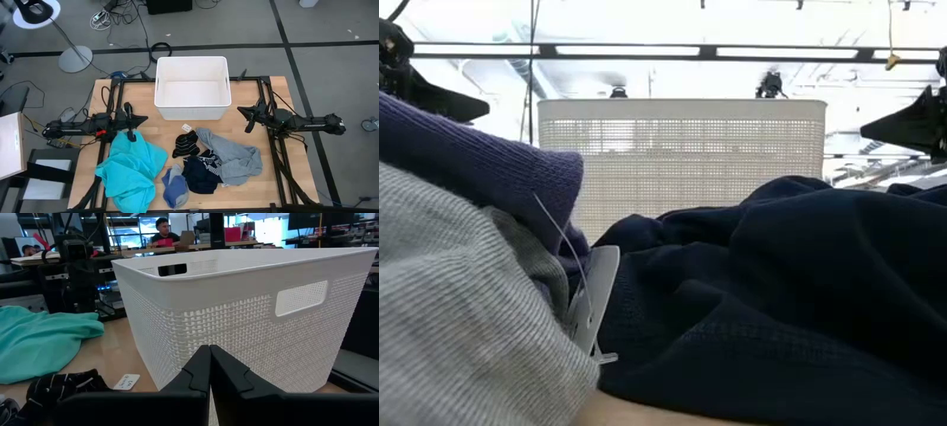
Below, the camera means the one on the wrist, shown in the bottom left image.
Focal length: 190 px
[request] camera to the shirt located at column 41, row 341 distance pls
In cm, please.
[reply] Somewhere near 44.3 centimeters.
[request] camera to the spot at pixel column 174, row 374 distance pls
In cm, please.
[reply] Somewhere near 19.2 centimeters.
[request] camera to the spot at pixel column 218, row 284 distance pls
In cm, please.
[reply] Somewhere near 14.7 centimeters.
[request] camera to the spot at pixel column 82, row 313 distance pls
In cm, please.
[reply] Somewhere near 66.0 centimeters.
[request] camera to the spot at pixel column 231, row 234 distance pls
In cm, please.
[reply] Somewhere near 284.9 centimeters.
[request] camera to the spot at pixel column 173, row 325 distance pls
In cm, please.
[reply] Somewhere near 15.6 centimeters.
